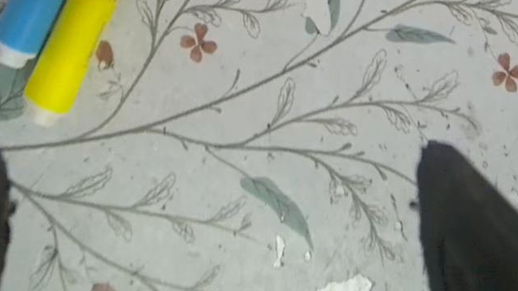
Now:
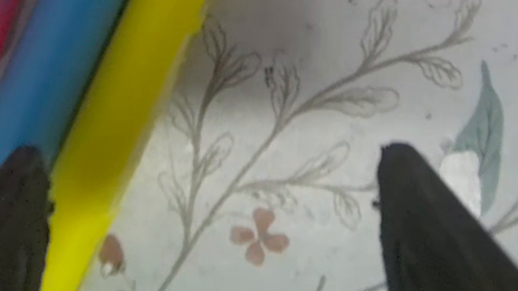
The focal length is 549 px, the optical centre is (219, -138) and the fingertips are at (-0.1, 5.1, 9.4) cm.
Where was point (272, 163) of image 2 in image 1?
out of view
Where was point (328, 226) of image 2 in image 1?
[240, 36]
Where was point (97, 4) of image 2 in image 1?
out of view
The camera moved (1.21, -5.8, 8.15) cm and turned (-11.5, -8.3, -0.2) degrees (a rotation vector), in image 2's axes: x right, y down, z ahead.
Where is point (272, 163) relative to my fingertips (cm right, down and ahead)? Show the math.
Same point in image 1: out of view, so can't triangulate
Depth by eye ~ 12.1 cm
Right of the camera ~ 1.2 cm
Down from the camera ~ 6.2 cm
Offset = (right, down, depth) - fingertips = (1.2, 6.2, 12.1) - (-0.1, 5.1, 9.4) = (1.3, 1.1, 2.7) cm
Between the fingers? no
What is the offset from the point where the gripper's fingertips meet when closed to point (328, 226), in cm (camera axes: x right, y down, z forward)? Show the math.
Same point in image 1: (240, 36)
Lens distortion: small
Without the rotation = (240, 36) rotated by (11.5, 8.3, 0.2) degrees = (318, -78)
Parallax in y = -78 - 226 = -304 px
Pixels from centre = -78 - (-138) = 60 px
Depth = (focal length * move down - pixels from centre * move ahead) / parallax = (549 * (-5.8) - 60 * 8.15) / (-304) = (-3184.2 - 489) / (-304) = -3673.2 / (-304) = 12.1 cm
Right of the camera ~ 2.4 cm
Down from the camera ~ 7.5 cm
Offset = (right, down, depth) - fingertips = (2.4, 7.5, 12.1) - (-0.1, 5.1, 9.4) = (2.5, 2.4, 2.7) cm
Between the fingers? no
